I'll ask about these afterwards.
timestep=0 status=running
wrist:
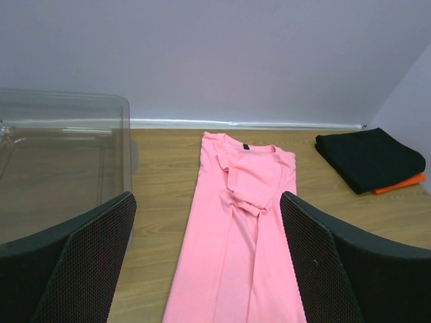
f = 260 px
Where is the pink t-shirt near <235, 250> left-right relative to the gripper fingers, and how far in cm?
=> right by 4.2 cm
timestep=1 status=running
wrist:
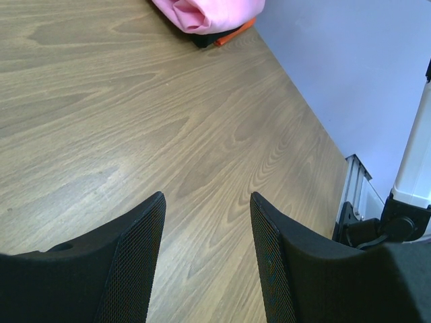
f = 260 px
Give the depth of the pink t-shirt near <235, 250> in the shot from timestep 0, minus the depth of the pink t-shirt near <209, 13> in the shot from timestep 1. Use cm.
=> 11.7 cm
